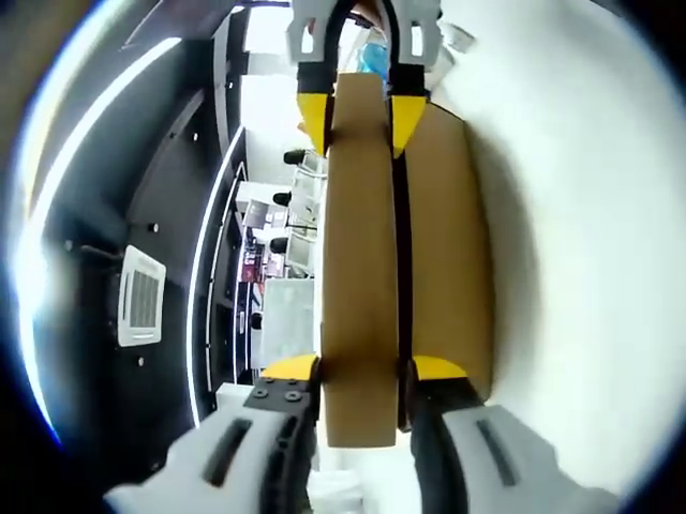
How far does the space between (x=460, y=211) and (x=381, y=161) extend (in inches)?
3.18

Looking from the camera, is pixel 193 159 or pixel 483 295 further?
pixel 193 159

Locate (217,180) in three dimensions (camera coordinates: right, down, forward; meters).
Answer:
(-2.914, -1.633, 3.792)

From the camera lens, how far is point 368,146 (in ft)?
0.472

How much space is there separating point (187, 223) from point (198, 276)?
3.731 feet

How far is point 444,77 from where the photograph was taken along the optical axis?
0.233 meters

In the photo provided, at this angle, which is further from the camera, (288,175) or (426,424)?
(288,175)

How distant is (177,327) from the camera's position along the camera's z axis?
102.87 inches

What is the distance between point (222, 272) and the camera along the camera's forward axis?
4561 mm

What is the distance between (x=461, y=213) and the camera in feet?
0.567

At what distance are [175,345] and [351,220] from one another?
3918 millimetres

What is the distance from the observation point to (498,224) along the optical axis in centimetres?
16.8

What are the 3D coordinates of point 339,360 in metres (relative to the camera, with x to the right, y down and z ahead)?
(-0.011, 0.057, 0.119)

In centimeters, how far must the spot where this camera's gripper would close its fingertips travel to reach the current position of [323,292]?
3.6

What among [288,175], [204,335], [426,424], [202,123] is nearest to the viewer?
[426,424]

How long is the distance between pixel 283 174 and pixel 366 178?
595.5 cm

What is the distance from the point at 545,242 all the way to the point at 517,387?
0.369ft

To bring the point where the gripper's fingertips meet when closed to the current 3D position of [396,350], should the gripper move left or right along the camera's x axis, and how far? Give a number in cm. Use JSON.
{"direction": "right", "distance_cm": 2.4}

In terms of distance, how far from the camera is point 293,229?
3.651 metres

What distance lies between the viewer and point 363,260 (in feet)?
0.423

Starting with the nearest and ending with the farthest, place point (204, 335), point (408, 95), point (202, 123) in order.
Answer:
point (408, 95) < point (202, 123) < point (204, 335)

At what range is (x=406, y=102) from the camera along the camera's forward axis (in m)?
0.116

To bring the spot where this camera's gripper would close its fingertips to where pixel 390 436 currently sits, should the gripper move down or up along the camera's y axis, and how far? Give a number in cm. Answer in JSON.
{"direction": "down", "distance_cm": 6.2}

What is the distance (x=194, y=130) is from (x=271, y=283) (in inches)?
142.08

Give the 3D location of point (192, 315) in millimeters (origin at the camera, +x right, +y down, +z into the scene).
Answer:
(-2888, 970, 3067)

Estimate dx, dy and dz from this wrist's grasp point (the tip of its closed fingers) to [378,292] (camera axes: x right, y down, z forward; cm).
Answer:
(1.4, -3.2, 0.2)

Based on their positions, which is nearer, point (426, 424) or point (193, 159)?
point (426, 424)
